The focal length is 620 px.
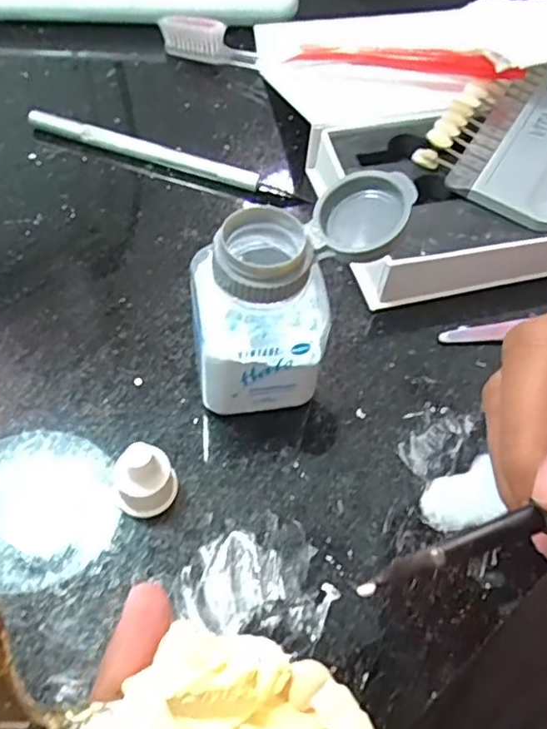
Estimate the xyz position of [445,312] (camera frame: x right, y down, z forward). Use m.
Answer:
(0.071, -0.022, 0.256)

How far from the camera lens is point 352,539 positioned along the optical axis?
0.20 meters

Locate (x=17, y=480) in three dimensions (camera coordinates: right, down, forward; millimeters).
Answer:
(-84, 38, 204)

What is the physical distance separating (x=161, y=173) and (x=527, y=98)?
176mm

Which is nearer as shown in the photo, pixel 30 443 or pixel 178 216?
pixel 30 443

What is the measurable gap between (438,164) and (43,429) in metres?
0.19

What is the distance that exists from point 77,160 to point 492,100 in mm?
196

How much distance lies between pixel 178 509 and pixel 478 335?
13.6cm

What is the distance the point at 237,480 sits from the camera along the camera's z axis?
0.688 feet

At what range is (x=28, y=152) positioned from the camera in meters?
0.29

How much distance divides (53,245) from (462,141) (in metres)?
0.18

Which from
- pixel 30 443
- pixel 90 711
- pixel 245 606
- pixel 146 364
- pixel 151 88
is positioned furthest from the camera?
pixel 151 88

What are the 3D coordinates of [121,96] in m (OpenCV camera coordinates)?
(-0.078, -0.138, 0.319)

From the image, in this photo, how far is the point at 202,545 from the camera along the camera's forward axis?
0.647ft

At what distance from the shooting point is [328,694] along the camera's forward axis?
0.13 m

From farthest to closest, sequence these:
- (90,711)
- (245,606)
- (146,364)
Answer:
(146,364) > (245,606) > (90,711)

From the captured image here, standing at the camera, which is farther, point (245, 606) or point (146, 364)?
point (146, 364)

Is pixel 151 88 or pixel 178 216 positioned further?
pixel 151 88

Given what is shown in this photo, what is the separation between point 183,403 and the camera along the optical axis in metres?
0.22

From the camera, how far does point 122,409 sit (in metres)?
0.22

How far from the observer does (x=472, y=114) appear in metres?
0.28

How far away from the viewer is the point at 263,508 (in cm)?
20.5

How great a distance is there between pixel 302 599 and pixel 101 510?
7.0cm
